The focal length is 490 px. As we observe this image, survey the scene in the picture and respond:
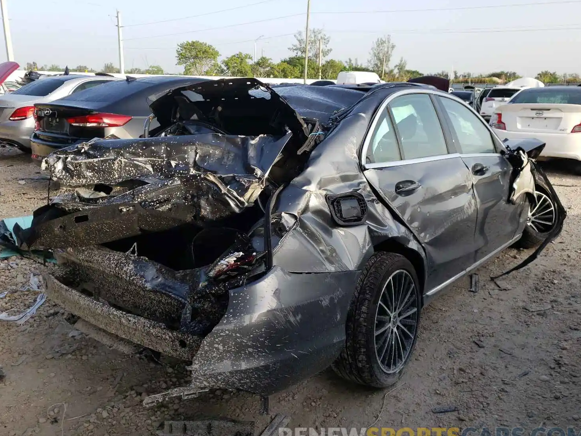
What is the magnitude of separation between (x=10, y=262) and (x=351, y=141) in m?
3.62

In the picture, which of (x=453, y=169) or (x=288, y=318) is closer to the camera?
(x=288, y=318)

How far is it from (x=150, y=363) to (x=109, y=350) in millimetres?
373

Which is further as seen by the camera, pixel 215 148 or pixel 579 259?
pixel 579 259

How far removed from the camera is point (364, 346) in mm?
2578

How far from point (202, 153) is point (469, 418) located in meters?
2.08

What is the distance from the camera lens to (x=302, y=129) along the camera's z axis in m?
2.65

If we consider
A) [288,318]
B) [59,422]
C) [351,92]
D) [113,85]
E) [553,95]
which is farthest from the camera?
[553,95]

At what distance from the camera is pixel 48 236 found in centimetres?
247

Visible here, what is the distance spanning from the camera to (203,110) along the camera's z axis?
3421 millimetres

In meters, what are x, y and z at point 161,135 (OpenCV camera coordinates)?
(-0.94, -0.60, 3.55)

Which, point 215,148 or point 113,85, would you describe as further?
point 113,85

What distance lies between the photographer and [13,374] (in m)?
2.98

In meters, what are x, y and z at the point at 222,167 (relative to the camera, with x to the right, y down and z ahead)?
(-0.36, -0.27, 2.59)

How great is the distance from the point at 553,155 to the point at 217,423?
8292 millimetres

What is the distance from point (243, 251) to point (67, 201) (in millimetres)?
991

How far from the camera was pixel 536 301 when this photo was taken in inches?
165

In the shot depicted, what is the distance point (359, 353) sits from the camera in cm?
259

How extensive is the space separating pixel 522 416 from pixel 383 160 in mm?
1649

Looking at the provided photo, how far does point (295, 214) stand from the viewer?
231 cm

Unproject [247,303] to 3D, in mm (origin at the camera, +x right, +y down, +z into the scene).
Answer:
(-178, 355, 2029)

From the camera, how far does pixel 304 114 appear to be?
3180 mm

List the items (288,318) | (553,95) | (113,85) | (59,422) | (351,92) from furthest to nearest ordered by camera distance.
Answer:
(553,95) → (113,85) → (351,92) → (59,422) → (288,318)
